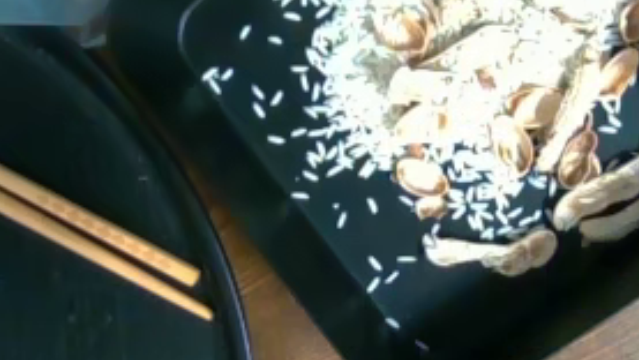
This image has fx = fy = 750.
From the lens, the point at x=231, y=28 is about 29.0 cm away.
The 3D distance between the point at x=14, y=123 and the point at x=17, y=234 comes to 4.6 cm.
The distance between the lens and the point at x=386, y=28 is 27.3 cm.
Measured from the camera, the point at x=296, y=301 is 30.3 cm away.
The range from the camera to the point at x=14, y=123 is 31.4 cm.
